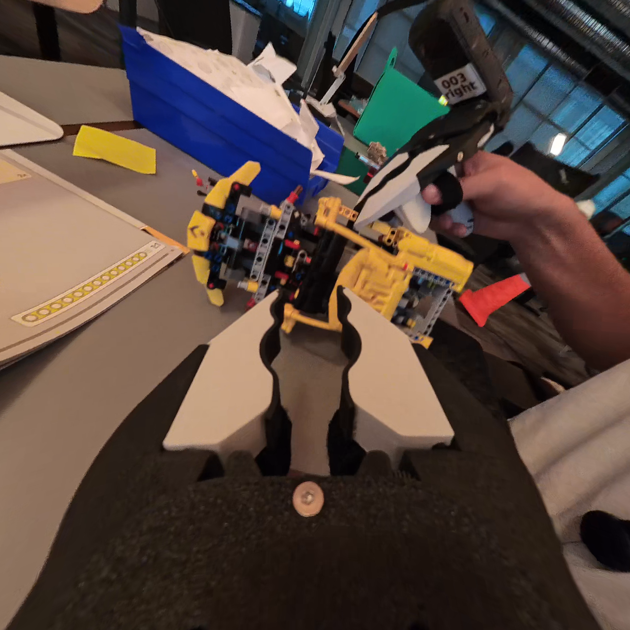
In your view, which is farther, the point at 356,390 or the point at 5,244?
the point at 5,244

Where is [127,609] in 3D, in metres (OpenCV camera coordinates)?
(-0.027, 0.042, 0.038)

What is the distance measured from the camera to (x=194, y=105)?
35.3cm

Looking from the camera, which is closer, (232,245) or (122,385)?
(122,385)

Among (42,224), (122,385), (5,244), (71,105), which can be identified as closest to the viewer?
(122,385)

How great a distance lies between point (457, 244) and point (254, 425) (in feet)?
3.346

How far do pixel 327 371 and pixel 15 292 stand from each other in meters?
0.233

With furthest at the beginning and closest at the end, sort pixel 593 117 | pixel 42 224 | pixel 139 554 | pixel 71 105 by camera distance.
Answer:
pixel 593 117, pixel 71 105, pixel 42 224, pixel 139 554

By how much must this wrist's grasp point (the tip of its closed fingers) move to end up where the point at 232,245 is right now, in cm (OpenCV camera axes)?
(-6.2, -3.8, 4.7)

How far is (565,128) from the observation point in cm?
497.8

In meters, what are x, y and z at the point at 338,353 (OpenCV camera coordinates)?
(0.024, 0.040, 0.273)

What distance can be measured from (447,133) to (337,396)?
25.4 centimetres

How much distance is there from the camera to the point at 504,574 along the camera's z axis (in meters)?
0.041

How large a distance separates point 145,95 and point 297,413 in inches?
18.42

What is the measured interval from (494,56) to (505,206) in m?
0.123

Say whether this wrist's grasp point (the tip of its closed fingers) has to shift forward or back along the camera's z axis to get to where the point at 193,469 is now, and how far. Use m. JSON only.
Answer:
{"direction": "back", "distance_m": 0.095}

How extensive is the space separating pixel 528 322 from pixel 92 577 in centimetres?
360.0

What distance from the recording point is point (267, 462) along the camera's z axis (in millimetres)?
177

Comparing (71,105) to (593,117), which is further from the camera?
(593,117)

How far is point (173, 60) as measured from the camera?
0.358 m

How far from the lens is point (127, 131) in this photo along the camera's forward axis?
1.220 ft

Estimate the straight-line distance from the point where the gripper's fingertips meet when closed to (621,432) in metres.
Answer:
0.297

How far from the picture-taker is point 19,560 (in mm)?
112

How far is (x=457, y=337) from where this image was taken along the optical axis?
0.367 metres

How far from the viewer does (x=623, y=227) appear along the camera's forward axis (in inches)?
167.67

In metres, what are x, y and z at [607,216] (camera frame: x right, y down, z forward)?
(4.945, -1.661, 4.468)

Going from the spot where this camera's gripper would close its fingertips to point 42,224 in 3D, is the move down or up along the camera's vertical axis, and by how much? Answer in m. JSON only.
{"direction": "up", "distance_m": 0.060}
